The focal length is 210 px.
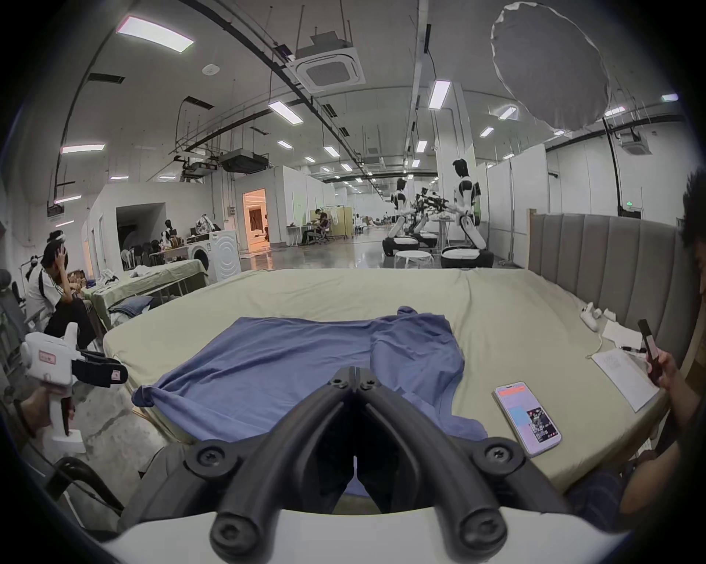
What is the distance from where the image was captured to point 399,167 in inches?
310.20

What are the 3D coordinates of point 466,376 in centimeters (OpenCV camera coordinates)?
(21.2, 17.7, 33.1)

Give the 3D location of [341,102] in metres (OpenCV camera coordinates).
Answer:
(-0.397, -6.244, 5.489)

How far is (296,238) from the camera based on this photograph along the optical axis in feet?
24.988

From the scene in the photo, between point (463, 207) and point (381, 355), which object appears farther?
point (463, 207)

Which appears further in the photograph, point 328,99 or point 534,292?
point 328,99

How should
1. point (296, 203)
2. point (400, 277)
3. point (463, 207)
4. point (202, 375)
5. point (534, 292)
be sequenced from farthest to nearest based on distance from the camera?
point (296, 203) > point (463, 207) > point (400, 277) > point (534, 292) > point (202, 375)

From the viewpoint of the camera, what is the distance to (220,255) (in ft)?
8.421

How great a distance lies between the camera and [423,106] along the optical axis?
504.4 centimetres

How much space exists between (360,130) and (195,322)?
9.616 m

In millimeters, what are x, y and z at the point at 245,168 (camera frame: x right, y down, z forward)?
(-3870, -4112, 6190)

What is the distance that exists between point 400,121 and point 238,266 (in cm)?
809.3

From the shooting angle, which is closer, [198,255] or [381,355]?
[381,355]

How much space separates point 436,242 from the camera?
4929 millimetres

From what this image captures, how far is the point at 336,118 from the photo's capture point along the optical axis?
6.626 metres

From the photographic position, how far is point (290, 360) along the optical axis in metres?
0.417

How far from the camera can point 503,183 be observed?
277.9 centimetres

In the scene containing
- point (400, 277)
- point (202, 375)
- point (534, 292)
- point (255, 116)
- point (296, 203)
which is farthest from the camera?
point (296, 203)

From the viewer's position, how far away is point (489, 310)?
1.889ft

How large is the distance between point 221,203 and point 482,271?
336.34 inches

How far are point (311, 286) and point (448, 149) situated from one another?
6402 mm

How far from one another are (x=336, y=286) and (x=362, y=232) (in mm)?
7386

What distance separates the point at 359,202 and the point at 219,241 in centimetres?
643.4
